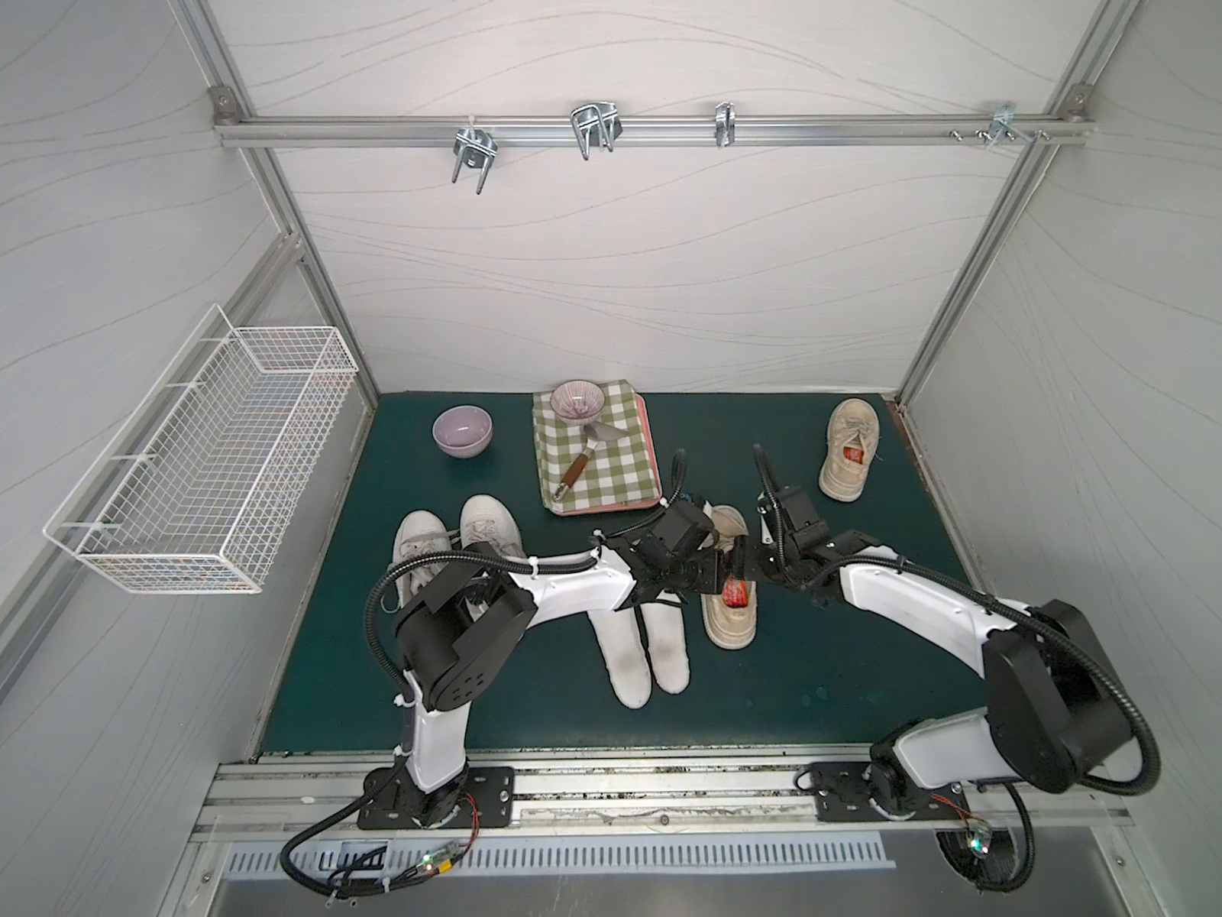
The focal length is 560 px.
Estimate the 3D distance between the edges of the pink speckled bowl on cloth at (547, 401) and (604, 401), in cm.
11.9
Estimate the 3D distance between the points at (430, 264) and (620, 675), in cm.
78.2
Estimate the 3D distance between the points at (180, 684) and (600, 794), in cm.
56.1
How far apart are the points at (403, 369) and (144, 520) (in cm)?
62.6
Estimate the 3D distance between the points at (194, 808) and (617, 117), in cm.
109.3
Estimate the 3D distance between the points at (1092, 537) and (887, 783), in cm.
45.7
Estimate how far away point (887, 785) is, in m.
0.663
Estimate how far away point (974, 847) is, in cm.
73.2
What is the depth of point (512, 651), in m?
0.496
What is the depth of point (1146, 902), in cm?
68.5
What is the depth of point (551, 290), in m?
1.072
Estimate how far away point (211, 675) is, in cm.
76.8
